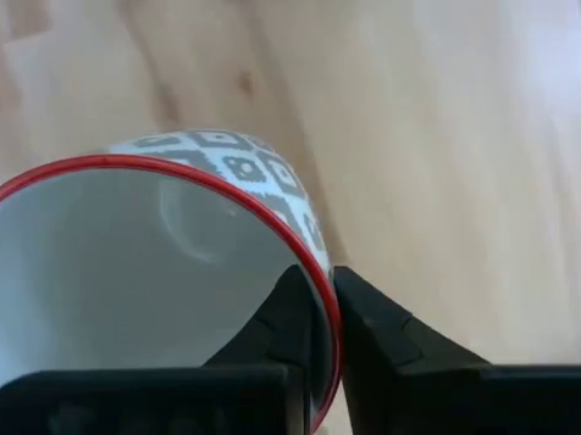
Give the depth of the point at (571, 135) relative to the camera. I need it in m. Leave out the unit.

0.43

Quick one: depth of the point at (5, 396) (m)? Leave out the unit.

0.03

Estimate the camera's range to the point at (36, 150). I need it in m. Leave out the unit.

0.32

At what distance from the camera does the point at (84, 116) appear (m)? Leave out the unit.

0.33

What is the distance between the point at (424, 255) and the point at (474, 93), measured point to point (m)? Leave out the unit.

0.17

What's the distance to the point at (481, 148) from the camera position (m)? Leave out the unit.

0.41

